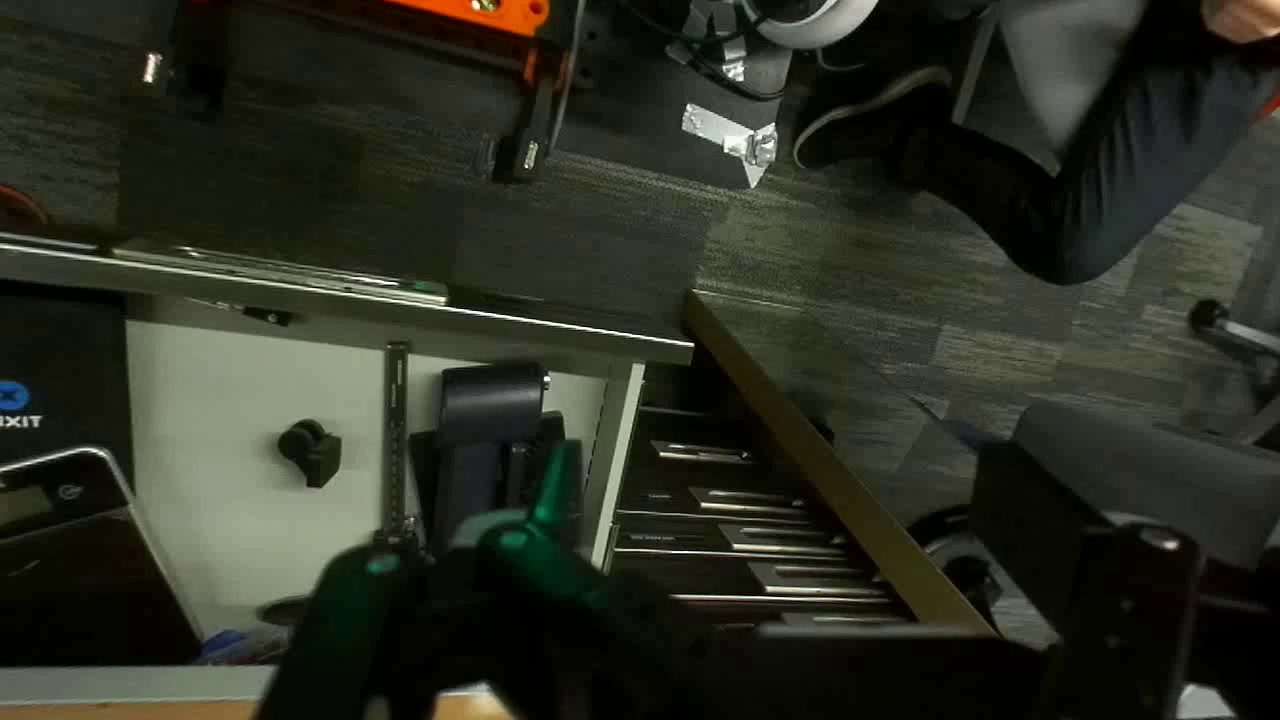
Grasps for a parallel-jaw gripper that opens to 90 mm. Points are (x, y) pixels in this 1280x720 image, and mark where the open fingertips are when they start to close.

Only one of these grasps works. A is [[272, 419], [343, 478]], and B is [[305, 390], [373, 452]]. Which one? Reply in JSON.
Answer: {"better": "A", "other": "slips"}

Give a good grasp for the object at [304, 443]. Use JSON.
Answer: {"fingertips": [[274, 471], [359, 415]]}

